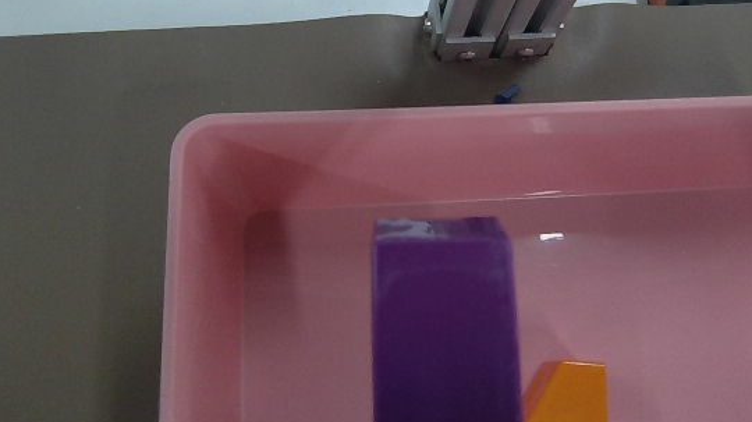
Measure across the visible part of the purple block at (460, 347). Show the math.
Physical size ≈ 2.9 cm
Edges: (373, 349), (516, 346)
Apparent size = √((516 − 373)² + (349 − 346)²) = 143 px
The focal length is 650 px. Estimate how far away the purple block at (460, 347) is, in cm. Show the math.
Depth = focal length × physical size / apparent size = 650 × 2.9 / 143 = 13.2 cm
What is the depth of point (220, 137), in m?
0.237
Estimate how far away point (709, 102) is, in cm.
24.9
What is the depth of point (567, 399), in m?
0.272
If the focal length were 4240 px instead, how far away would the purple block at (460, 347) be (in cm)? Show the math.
Depth = focal length × physical size / apparent size = 4240 × 2.9 / 143 = 86.0 cm
